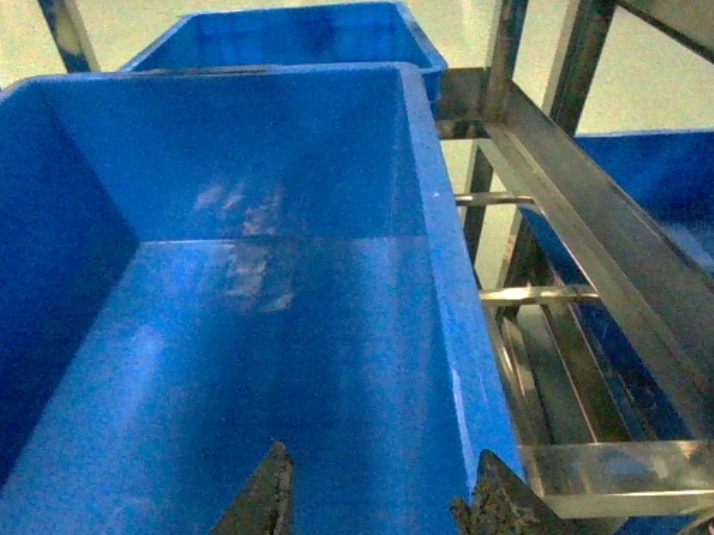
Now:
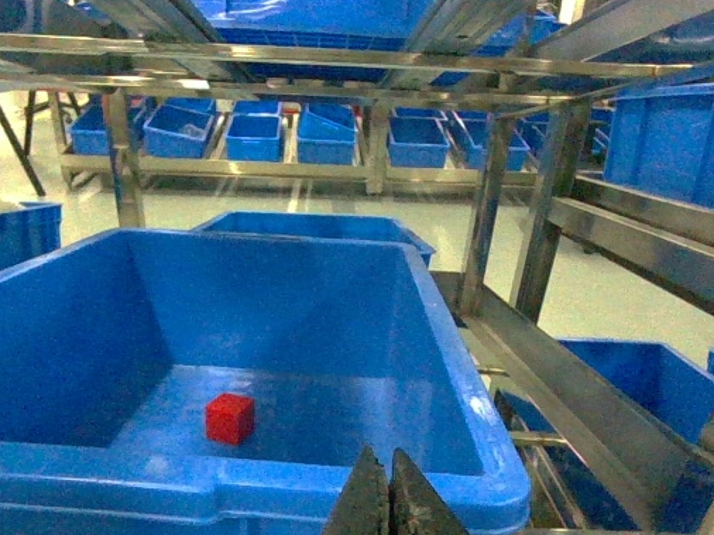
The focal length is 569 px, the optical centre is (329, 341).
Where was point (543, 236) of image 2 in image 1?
[594, 8]
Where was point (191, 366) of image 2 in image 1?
[160, 242]
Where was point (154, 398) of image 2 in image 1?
[119, 295]
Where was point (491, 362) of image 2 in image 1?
[518, 187]
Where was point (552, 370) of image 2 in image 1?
[594, 205]
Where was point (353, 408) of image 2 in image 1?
[350, 286]
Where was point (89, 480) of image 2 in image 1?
out of view
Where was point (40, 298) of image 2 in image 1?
out of view
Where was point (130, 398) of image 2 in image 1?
[91, 296]
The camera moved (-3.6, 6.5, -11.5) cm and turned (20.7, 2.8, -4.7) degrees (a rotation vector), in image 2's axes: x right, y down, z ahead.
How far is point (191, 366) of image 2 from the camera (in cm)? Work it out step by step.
Same point in image 1: (160, 242)
Lens distortion: small
Without the rotation = (160, 242) rotated by (-20.7, -2.8, 4.7) degrees = (130, 435)
Disparity in y = 435 − 366 = 69 px
Pixels from centre = 435 − 341 = 94 px
Depth = (focal length × move down − pixels from centre × move ahead) ÷ disparity = (569 × 6.5 − 94 × (-11.5)) ÷ 69 = (3698.5 − (-1081)) ÷ 69 = 4779.5 ÷ 69 = 69.3 cm
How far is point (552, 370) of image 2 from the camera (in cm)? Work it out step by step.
Same point in image 1: (594, 205)
Lens distortion: small
Without the rotation = (594, 205) rotated by (-20.7, -2.8, 4.7) degrees = (559, 434)
Disparity in y = 434 − 370 = 64 px
Pixels from centre = 434 − 341 = 93 px
Depth = (focal length × move down − pixels from centre × move ahead) ÷ disparity = (569 × 6.5 − 93 × (-11.5)) ÷ 64 = (3698.5 − (-1069.5)) ÷ 64 = 4768 ÷ 64 = 74.5 cm
